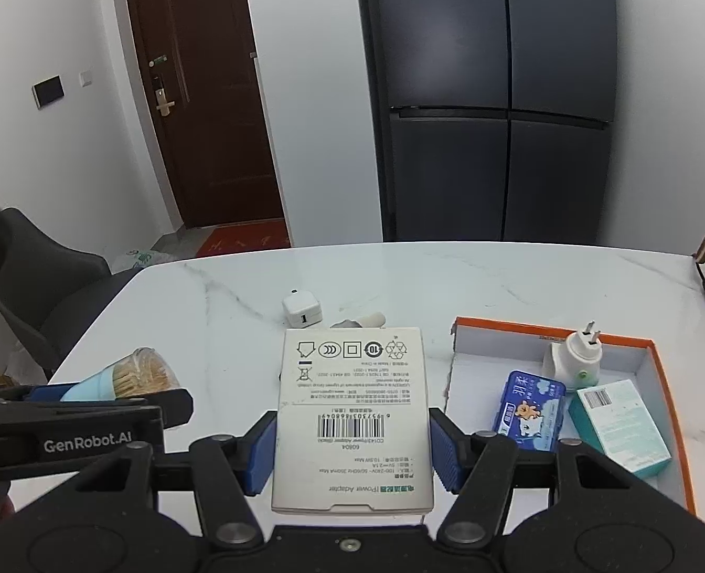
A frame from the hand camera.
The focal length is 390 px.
Depth comparison between the surface at column 475, row 292 and the surface at column 522, row 459: which is farther? Answer: The surface at column 475, row 292
Between the surface at column 554, row 360 and the surface at column 227, row 220, what's closest to the camera? Answer: The surface at column 554, row 360
How far into the scene is the surface at column 470, row 261, counting from the camera? Give it in centimetres. No need to be exact. Write numbers in words. Answer: Fifty-seven centimetres
How far is the surface at column 426, row 314 from me, looking through this camera? Give it in centimetres. No need to be exact. Write numbers in words. Answer: Forty-eight centimetres
From the viewpoint of this shot, is the surface at column 280, row 214 under 100 centimetres away? Reply YES or NO. Answer: NO
